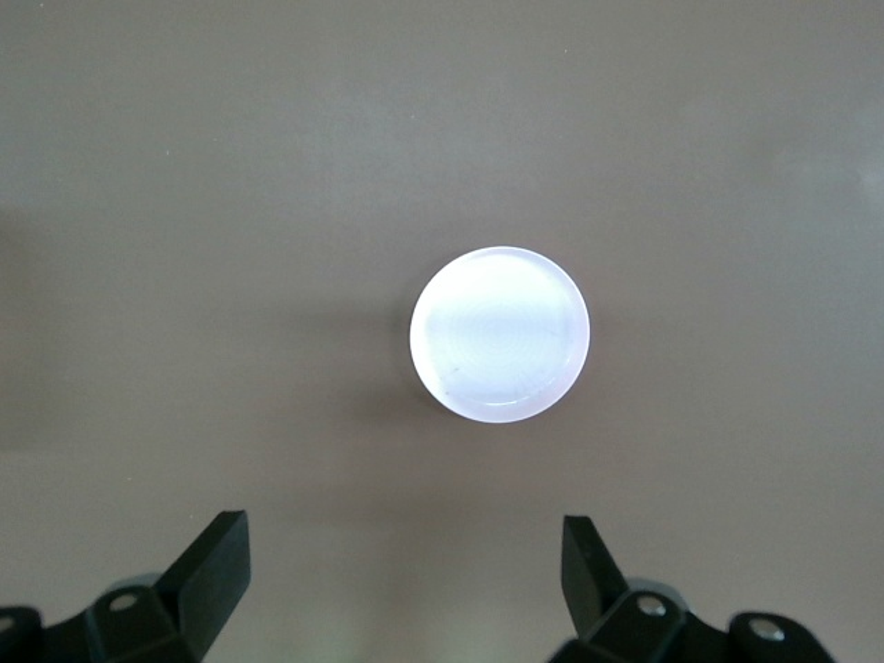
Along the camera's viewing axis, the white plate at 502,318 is 0.556 m out.
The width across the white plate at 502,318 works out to 0.185 m.
